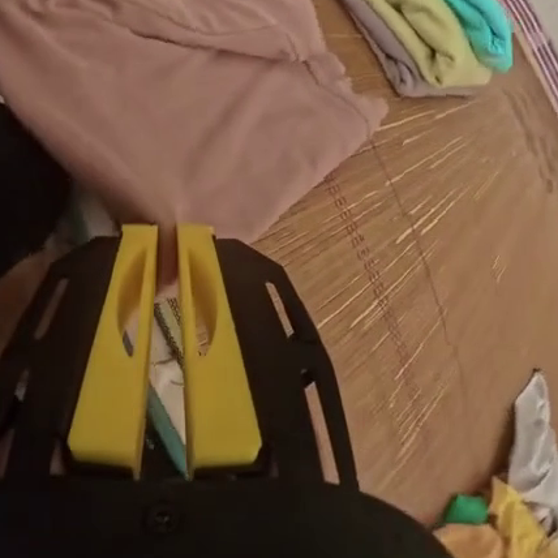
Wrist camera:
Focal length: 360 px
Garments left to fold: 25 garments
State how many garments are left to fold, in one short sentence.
There are 25 garments left to fold.

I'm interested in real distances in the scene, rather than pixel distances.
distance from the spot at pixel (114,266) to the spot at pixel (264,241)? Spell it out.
Seventeen centimetres

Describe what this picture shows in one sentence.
A gripper holds a piece of pinkish cloth above a brown, shiny surface, with other pieces of fabric in several colours lying around.

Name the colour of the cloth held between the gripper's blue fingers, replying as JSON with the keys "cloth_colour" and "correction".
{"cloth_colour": "pink", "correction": "The gripper's fingers are yellow, not blue."}

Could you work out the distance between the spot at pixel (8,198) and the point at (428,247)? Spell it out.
Thirty-eight centimetres

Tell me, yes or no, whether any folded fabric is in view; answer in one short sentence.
Yes, there is folded fabric near the top of the photo.

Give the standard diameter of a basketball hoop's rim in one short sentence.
A standard basketball hoop's rim is 18 inches (about 46 cm) in diameter.

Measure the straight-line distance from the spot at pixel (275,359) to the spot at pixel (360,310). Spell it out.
Twenty-three centimetres

